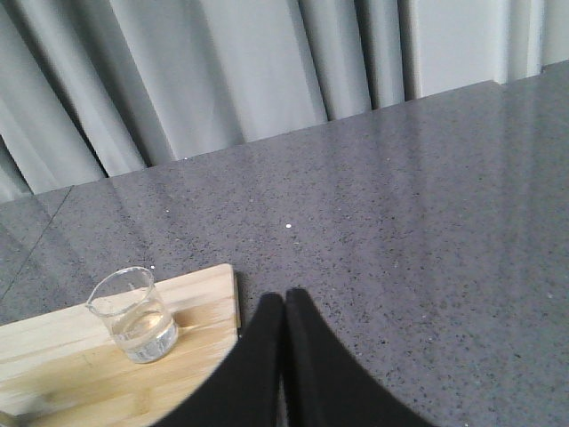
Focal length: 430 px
Is it the point at [160, 269] or the point at [358, 49] that's closer to the camera? the point at [160, 269]
Estimate the camera's range to the point at [372, 262]. No need to be exact. 40 cm
Assess if the point at [117, 93] is at a larger distance from the camera than the point at [444, 218]. Yes or no? yes
